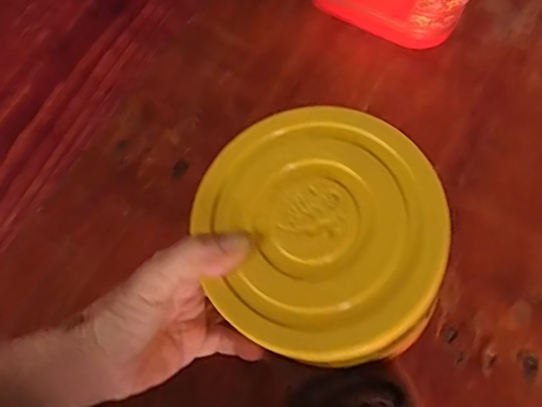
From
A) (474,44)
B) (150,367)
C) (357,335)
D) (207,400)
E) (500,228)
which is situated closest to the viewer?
(357,335)

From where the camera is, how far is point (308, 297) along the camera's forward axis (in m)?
0.294

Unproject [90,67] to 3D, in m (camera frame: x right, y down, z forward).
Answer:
(-0.168, -0.128, 0.492)

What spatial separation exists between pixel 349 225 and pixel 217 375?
183mm

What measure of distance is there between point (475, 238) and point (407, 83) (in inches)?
5.96

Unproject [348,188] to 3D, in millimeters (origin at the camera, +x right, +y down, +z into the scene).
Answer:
(42, -10, 308)

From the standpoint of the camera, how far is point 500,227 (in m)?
0.485

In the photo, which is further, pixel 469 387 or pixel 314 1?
pixel 314 1

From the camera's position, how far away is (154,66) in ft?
1.620

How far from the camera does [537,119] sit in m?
0.515

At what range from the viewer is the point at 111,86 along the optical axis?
19.06 inches

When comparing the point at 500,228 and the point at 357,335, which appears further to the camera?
the point at 500,228

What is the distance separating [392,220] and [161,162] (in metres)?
0.237

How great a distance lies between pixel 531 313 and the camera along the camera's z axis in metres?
0.462

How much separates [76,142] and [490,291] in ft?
1.199

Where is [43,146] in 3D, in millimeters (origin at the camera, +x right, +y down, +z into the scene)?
(-197, -50, 464)

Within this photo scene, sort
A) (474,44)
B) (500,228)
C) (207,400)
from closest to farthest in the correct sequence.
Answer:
1. (207,400)
2. (500,228)
3. (474,44)

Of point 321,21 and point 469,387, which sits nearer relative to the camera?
point 469,387

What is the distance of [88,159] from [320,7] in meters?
0.265

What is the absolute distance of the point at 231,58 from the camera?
49.9cm

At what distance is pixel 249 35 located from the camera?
510 mm

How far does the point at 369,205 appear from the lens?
0.302 m

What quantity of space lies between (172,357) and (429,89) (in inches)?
13.18
